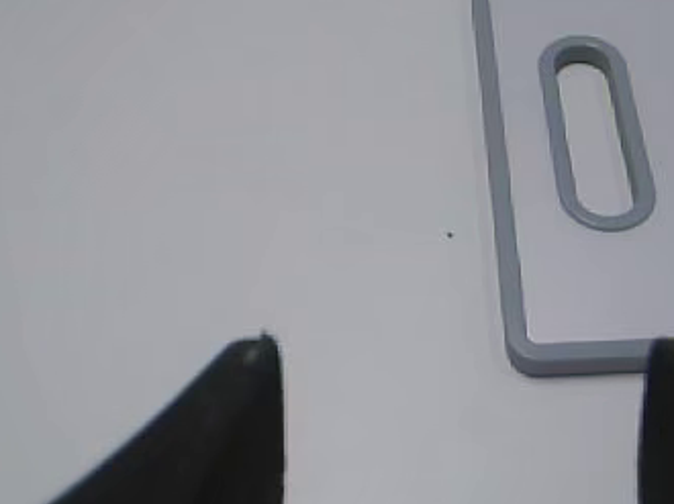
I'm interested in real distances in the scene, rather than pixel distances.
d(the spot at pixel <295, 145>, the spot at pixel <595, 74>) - 5.7 inches.
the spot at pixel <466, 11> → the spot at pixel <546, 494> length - 9.8 inches.
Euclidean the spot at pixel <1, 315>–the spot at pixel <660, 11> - 12.8 inches.
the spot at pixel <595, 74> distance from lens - 17.9 inches.
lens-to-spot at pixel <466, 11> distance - 19.3 inches.
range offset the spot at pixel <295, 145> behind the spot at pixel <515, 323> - 2.8 inches.
